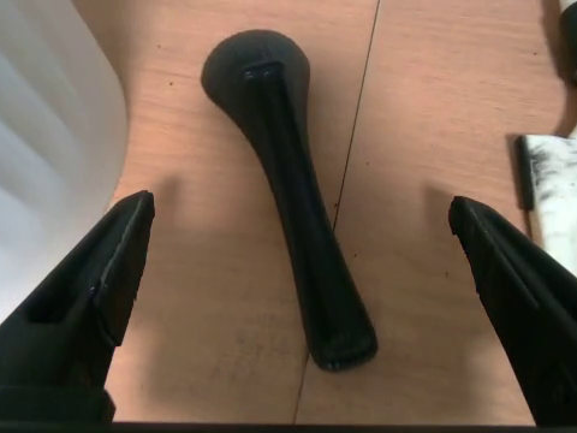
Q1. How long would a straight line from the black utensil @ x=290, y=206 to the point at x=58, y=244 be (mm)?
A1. 86 mm

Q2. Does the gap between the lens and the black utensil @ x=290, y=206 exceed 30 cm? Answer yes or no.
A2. No

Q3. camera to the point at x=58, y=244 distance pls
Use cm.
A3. 14 cm

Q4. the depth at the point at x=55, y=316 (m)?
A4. 0.08 m

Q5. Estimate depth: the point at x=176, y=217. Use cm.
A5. 16 cm

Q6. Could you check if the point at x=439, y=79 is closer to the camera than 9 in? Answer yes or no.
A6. Yes

